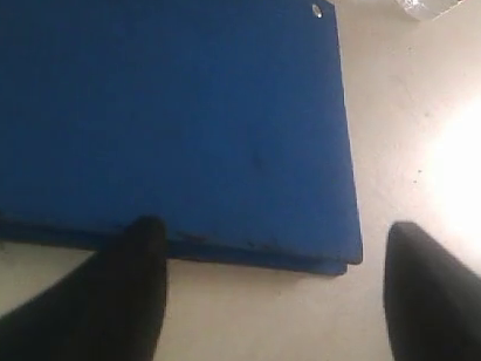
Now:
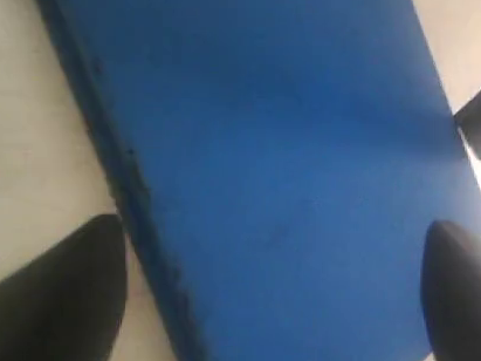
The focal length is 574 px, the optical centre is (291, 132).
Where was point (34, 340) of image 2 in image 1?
on the gripper
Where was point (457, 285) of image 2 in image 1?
on the gripper
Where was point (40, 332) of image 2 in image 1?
on the gripper
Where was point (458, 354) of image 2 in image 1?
on the gripper
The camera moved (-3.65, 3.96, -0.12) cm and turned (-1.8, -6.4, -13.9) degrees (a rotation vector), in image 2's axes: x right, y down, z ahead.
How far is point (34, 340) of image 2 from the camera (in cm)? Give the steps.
In image 1: it moves with the camera, so can't triangulate
Depth: about 7.8 cm
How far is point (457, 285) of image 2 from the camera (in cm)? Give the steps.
In image 1: it moves with the camera, so can't triangulate
Depth: about 10.7 cm
